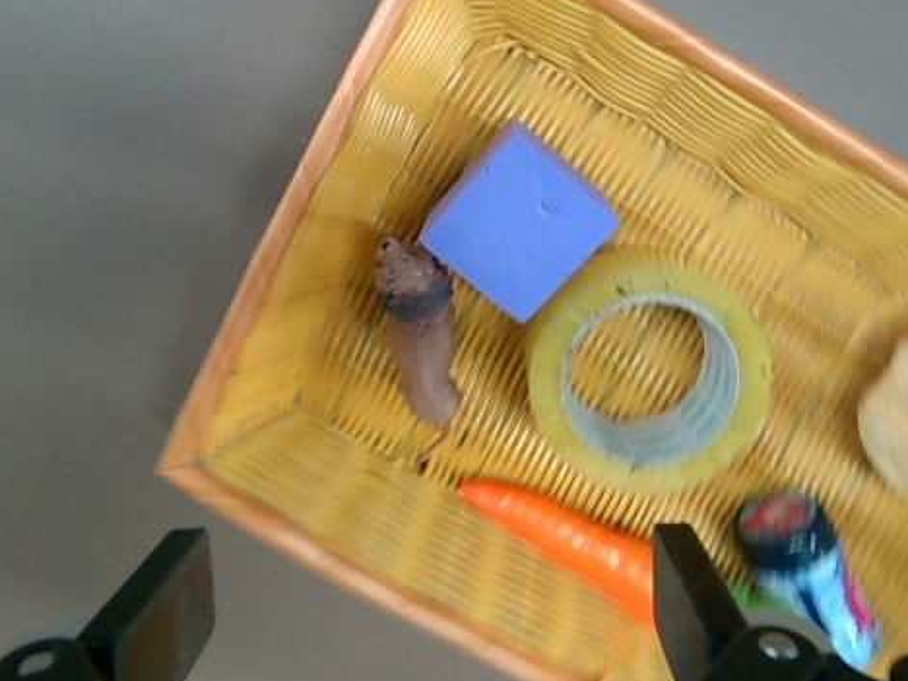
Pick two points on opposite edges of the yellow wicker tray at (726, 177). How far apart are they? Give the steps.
Physical size ≈ 28.6 cm
Edges: (508, 669), (828, 117)
Apparent size = sqrt((828 - 508)^2 + (669 - 117)^2) = 638 px
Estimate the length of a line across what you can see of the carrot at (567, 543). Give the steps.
Physical size ≈ 2.9 cm
Edges: (555, 562), (587, 516)
Apparent size = sqrt((587 - 555)^2 + (562 - 516)^2) = 56 px
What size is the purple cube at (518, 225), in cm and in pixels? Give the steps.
Physical size ≈ 6.4 cm
Edges: (469, 283), (569, 167)
Apparent size = sqrt((569 - 469)^2 + (283 - 167)^2) = 153 px
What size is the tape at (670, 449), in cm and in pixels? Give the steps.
Physical size ≈ 11.4 cm
Edges: (562, 289), (732, 459)
Apparent size = sqrt((732 - 562)^2 + (459 - 289)^2) = 240 px
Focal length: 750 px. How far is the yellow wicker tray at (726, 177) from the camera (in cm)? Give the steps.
Distance = focal length * physical size / apparent size = 750 * 28.6 / 638 = 33.6 cm
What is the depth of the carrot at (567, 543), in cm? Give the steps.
Distance = focal length * physical size / apparent size = 750 * 2.9 / 56 = 38.8 cm
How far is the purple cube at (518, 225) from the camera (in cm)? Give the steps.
Distance = focal length * physical size / apparent size = 750 * 6.4 / 153 = 31.4 cm
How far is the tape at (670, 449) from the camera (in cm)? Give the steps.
Distance = focal length * physical size / apparent size = 750 * 11.4 / 240 = 35.6 cm
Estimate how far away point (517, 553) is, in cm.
39.0
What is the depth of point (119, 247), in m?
0.385
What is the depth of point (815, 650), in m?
0.104
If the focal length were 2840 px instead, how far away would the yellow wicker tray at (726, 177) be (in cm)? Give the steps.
Distance = focal length * physical size / apparent size = 2840 * 28.6 / 638 = 127.3 cm
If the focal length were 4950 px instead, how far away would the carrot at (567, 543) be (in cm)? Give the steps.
Distance = focal length * physical size / apparent size = 4950 * 2.9 / 56 = 256.3 cm
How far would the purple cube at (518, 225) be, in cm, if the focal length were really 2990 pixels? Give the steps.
Distance = focal length * physical size / apparent size = 2990 * 6.4 / 153 = 125.1 cm
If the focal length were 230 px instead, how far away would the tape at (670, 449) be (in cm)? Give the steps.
Distance = focal length * physical size / apparent size = 230 * 11.4 / 240 = 10.9 cm
